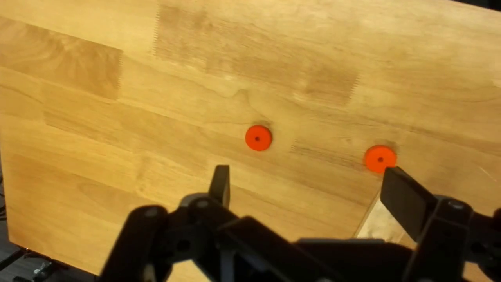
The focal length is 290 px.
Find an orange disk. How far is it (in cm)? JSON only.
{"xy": [258, 135], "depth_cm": 39.3}
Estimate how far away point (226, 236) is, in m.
0.090
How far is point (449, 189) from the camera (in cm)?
37.4
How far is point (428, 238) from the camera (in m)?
0.088
